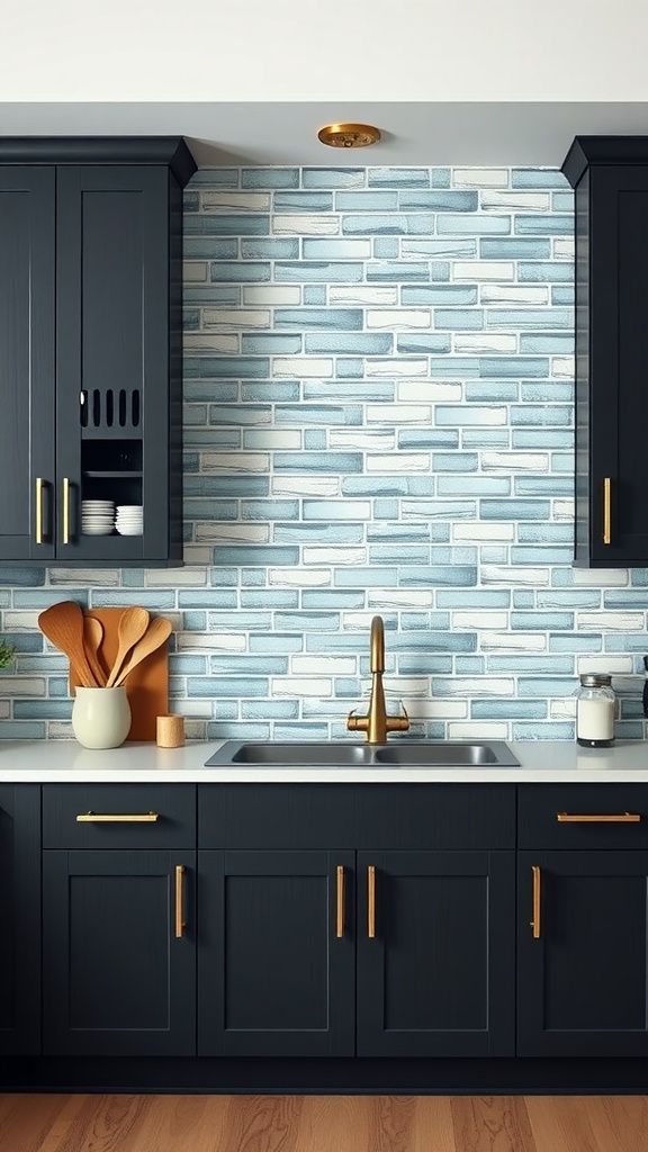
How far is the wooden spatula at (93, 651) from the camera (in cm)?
337.7
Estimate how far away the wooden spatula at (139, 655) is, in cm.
334.4
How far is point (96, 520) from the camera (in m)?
3.109
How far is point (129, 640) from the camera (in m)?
3.342
